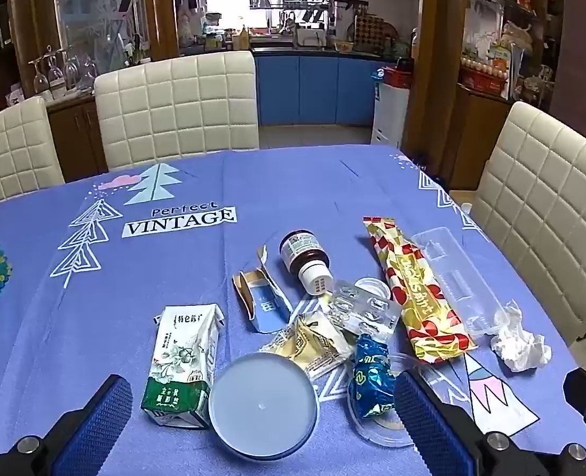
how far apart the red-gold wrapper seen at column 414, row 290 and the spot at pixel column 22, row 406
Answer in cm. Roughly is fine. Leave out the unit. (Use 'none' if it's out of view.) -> 44
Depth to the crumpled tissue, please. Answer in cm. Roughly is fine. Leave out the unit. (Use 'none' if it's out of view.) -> 28
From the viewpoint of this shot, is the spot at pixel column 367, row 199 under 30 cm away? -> no
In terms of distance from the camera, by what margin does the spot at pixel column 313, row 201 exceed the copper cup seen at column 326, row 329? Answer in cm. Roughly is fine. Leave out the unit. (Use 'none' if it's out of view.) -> none
